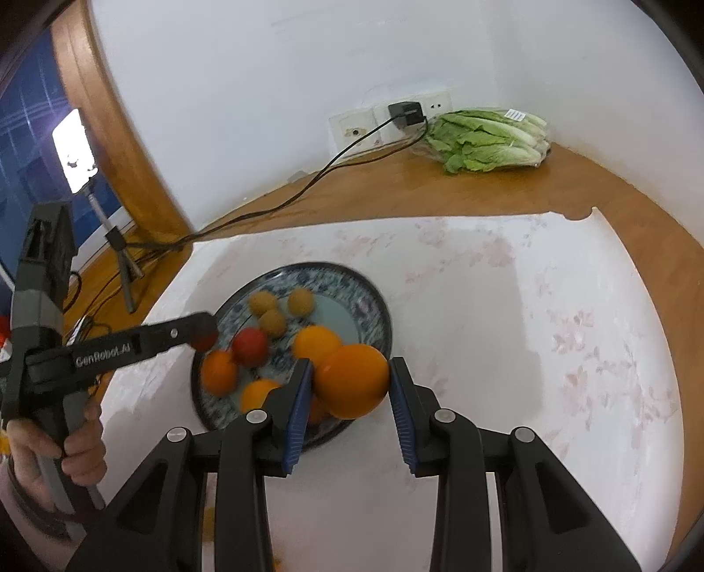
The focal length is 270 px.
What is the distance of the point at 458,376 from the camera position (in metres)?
0.162

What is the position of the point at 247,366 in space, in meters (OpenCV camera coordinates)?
(-0.080, 0.055, 0.192)

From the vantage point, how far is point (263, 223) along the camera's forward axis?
393mm

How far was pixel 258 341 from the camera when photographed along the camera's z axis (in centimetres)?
19.3

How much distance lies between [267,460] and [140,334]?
105 millimetres

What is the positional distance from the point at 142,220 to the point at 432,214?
1.700 ft

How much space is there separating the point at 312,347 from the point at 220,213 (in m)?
0.434

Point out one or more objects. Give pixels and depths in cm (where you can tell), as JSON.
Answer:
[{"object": "tripod light", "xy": [74, 149]}, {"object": "blue patterned plate", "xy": [374, 303], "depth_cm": 20.4}]

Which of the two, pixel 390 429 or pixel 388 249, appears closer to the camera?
pixel 390 429

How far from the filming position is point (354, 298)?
0.220 metres

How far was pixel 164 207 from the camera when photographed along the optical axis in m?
0.409

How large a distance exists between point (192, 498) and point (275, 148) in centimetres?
51.8

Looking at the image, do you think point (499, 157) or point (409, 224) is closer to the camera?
point (409, 224)

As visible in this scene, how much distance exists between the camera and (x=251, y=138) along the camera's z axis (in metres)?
0.407

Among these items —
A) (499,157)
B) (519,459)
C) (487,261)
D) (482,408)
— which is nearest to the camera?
(519,459)

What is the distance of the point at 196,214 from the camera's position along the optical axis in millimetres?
459

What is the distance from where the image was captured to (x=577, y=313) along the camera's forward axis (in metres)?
0.154

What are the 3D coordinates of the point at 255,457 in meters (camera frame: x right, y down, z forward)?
(-0.027, 0.045, 0.062)
